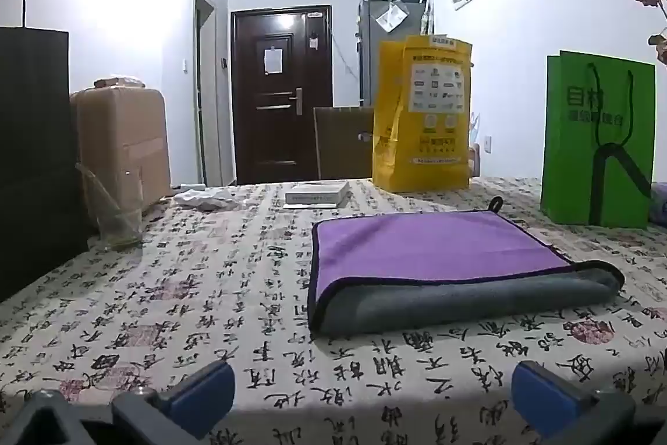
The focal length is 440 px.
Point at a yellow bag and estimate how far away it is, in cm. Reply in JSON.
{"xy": [423, 91], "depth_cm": 76.0}
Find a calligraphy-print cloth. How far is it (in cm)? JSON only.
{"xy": [410, 404], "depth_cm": 25.5}
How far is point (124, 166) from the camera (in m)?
0.584
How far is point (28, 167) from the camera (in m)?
0.400
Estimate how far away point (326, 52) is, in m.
4.539
